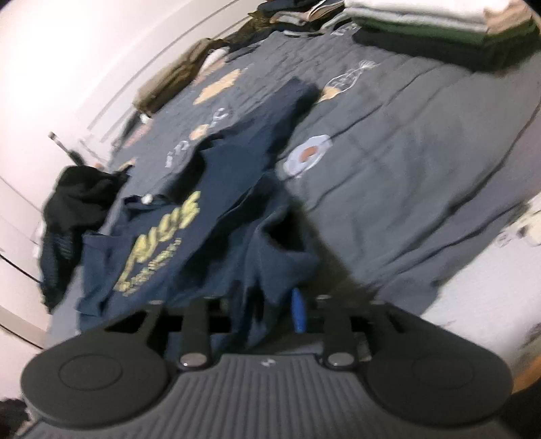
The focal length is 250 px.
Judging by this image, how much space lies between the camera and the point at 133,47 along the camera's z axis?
1.280m

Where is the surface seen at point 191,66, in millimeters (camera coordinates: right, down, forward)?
(-464, -990, 1277)

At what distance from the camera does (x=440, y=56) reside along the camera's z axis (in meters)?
0.240

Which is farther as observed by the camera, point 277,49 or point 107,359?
point 277,49

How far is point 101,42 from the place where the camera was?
116.8cm

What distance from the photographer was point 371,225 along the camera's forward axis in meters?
0.205

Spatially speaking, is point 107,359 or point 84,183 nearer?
point 107,359

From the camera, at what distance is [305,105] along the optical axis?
364 mm

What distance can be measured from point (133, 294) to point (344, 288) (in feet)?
0.997

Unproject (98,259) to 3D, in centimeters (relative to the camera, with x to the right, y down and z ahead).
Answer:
(-35.3, 6.8, 44.1)

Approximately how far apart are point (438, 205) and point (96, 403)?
0.234 m

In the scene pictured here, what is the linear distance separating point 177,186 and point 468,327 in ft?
1.413

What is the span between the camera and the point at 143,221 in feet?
1.527

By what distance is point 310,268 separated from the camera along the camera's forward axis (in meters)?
0.156

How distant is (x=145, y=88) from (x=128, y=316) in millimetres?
1677

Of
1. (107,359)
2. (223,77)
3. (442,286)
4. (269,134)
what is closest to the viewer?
(107,359)

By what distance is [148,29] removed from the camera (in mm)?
1225

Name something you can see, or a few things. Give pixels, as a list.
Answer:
- shirt (277, 250)
